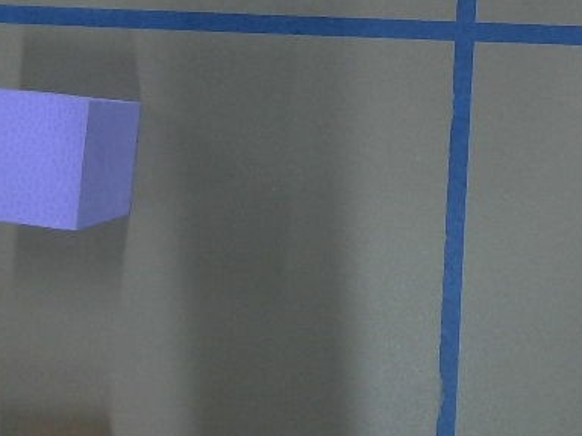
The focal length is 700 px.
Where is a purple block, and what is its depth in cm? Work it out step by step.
Position in the image: (44, 156)
Opposite edges: (39, 224), (52, 93)
Span in pixels = √((52 - 39)² + (224 - 93)²) = 132 px
Real span ≈ 6.0 cm
Distance = focal length × real span / span in pixels = 700 × 6.0 / 132 = 31.8 cm
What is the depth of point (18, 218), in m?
0.320
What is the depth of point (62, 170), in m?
0.320
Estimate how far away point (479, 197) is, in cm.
36.8
